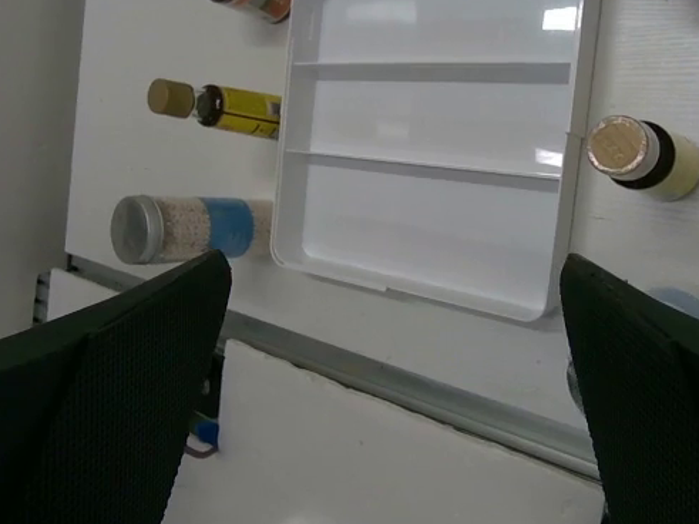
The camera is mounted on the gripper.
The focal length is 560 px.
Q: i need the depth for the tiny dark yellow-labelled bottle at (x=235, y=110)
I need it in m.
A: I'd estimate 0.49 m.
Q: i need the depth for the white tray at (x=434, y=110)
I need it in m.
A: I'd estimate 0.47 m.
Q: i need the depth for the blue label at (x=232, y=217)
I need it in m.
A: I'd estimate 0.52 m.
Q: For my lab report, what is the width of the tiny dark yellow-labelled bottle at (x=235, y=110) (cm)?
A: About 4 cm, judging by the image.
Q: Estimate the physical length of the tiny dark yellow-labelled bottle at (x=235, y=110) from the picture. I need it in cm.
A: I'd put the tiny dark yellow-labelled bottle at (x=235, y=110) at 12 cm.
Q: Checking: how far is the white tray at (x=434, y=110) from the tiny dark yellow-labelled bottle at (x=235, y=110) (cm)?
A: approx 17 cm
